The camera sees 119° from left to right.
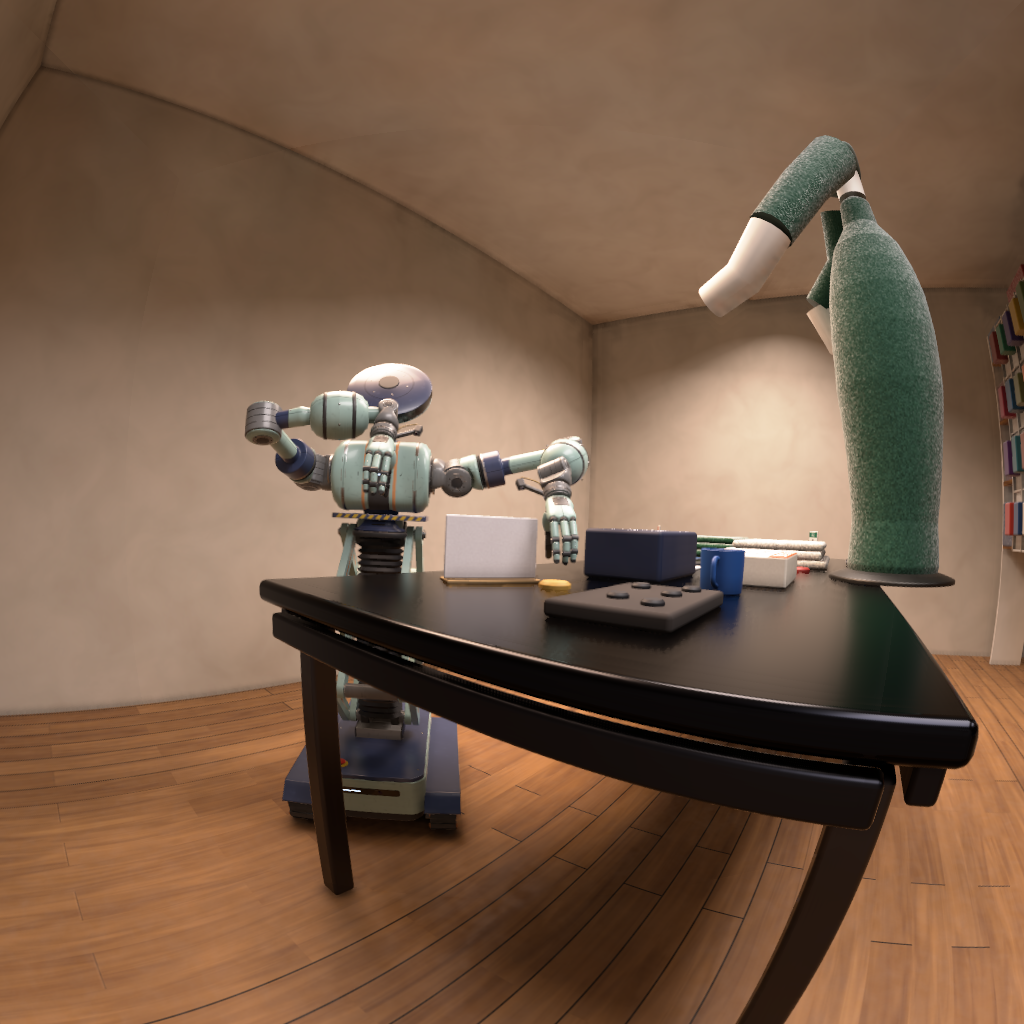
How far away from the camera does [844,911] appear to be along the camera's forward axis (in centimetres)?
30.4

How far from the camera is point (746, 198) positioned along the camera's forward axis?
2.417m

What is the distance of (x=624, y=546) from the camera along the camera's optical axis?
121.6 centimetres

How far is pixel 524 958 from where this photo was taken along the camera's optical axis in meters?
0.731

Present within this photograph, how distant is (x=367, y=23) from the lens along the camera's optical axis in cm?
129.3

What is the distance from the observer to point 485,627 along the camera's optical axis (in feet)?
2.041

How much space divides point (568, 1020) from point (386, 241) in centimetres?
355.8

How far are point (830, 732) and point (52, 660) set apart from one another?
247.2 cm

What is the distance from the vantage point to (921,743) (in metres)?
0.252

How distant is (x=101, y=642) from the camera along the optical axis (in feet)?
5.125

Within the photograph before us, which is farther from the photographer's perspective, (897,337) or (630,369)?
(630,369)

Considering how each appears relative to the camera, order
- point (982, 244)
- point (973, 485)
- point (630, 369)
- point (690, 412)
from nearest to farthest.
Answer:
point (982, 244), point (973, 485), point (690, 412), point (630, 369)

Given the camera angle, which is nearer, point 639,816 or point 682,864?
point 682,864

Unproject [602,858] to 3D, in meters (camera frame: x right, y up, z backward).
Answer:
(0.249, -0.952, -1.105)

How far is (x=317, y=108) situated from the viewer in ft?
5.929

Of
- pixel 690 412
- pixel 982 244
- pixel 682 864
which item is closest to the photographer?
pixel 682 864

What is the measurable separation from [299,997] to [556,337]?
4586 mm

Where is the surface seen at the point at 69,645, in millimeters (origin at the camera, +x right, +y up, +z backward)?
(-1878, -567, -1437)

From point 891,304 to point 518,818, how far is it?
1.935 meters

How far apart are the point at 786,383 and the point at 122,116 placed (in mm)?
4919

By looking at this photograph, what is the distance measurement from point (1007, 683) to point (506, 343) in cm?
442.6

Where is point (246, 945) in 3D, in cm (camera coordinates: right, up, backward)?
(-55.6, -90.8, -63.6)

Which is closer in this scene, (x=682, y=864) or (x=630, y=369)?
(x=682, y=864)
